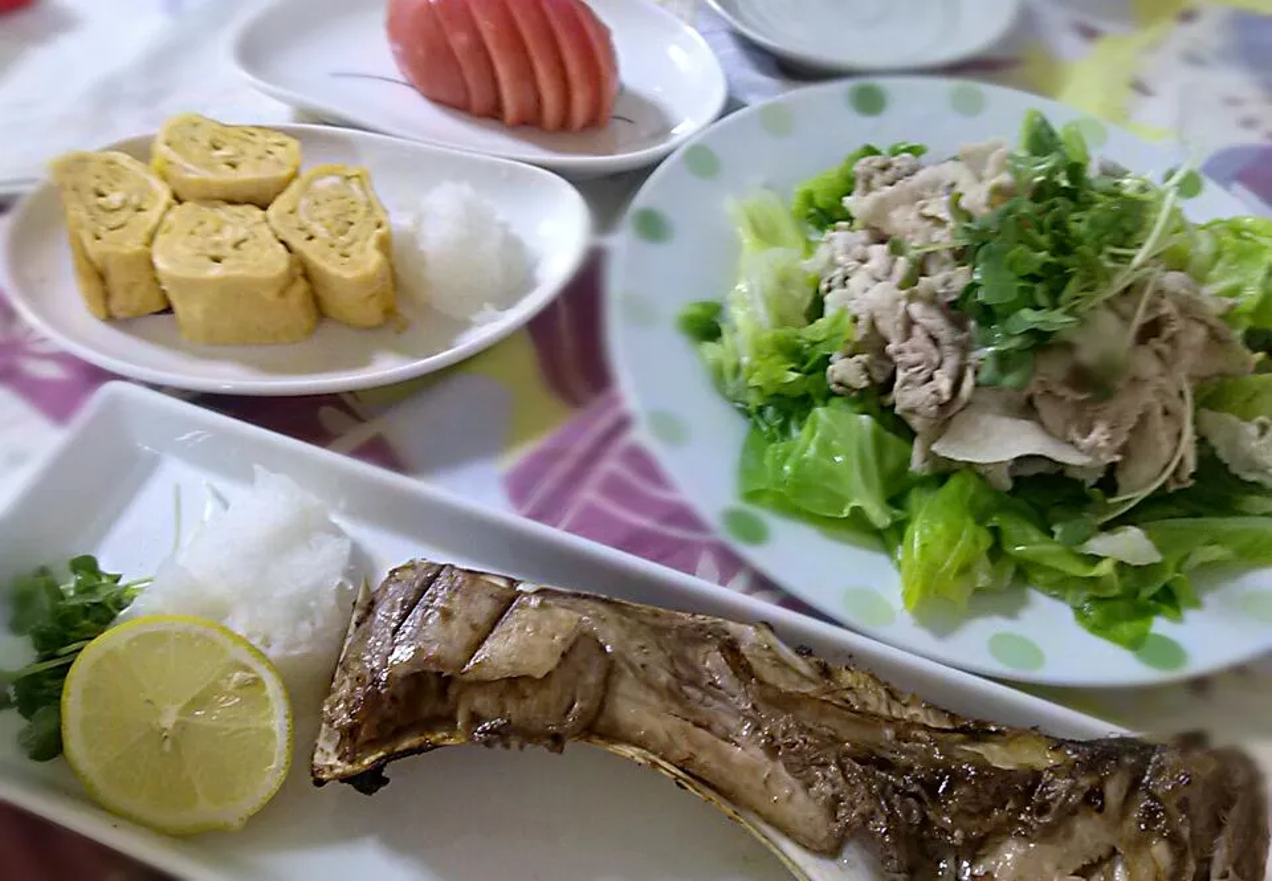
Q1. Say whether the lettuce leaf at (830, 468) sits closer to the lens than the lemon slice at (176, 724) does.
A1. no

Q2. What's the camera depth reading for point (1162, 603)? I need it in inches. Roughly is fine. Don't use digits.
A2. sixteen inches

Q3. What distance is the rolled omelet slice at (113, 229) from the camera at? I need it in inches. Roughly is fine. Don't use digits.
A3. eighteen inches

